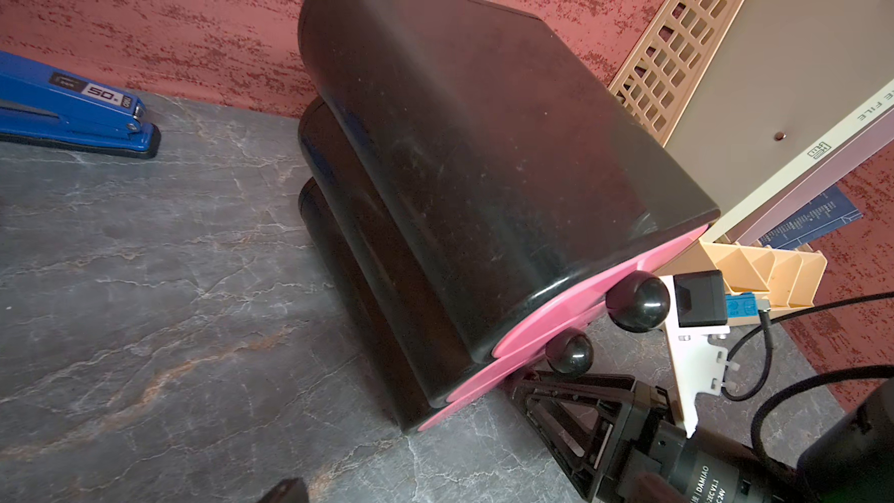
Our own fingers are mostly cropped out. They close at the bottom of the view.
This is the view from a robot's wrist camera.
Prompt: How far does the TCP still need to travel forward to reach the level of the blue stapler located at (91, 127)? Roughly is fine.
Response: About 9 inches along the axis.

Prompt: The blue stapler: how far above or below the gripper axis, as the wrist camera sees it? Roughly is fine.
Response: I'd say 3 inches up.

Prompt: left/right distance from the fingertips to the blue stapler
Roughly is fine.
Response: About 11 inches left, I think.

